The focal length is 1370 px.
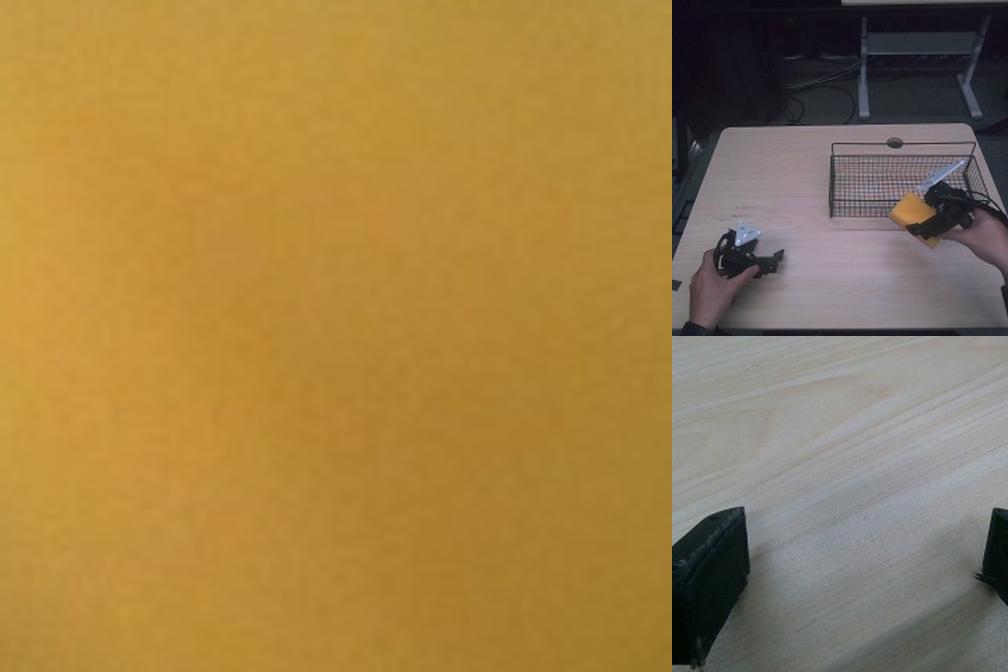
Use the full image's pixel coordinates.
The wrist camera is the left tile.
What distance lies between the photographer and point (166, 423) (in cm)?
8.1

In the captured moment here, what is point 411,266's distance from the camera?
0.085 metres

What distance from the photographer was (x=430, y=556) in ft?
0.267

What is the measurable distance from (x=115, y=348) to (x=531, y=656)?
1.21 inches

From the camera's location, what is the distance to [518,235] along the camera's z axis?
0.283ft

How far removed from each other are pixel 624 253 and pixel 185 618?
0.115 feet

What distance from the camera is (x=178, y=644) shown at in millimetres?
79

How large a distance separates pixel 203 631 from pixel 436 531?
1.5cm

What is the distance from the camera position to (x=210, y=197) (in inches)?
3.32

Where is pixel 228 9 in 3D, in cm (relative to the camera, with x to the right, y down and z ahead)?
(-0.7, -2.0, 8.7)

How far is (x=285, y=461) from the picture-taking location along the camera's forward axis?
3.22 inches

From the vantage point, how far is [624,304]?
0.086 metres

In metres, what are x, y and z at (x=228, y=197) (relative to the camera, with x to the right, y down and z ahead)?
(-0.007, -0.008, 0.085)

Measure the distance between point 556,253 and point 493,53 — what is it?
0.013m

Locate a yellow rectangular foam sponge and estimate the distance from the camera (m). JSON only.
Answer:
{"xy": [367, 556], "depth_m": 0.081}
